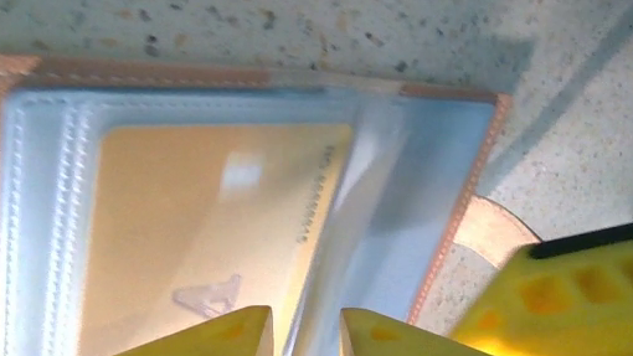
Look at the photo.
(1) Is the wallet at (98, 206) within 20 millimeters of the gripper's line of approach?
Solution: No.
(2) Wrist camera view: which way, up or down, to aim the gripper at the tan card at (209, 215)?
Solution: Up.
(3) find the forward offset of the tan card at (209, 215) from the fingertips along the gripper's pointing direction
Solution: Approximately 12 millimeters.
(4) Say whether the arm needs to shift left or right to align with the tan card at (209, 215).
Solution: Left.
